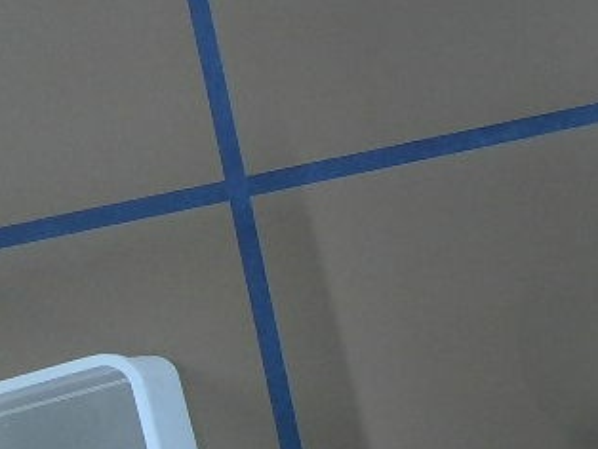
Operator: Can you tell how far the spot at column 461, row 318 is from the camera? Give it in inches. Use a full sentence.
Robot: Measured from the camera, the spot at column 461, row 318 is 16.4 inches away.
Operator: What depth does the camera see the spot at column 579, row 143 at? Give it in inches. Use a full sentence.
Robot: Measured from the camera, the spot at column 579, row 143 is 16.5 inches away.
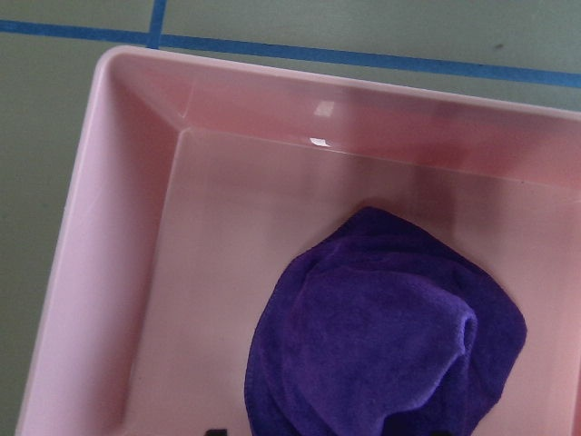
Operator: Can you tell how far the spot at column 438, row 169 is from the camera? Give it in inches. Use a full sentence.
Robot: Measured from the camera, the spot at column 438, row 169 is 11.8 inches away.
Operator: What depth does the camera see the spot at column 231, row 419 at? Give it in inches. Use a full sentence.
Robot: Measured from the camera, the spot at column 231, row 419 is 11.6 inches away.
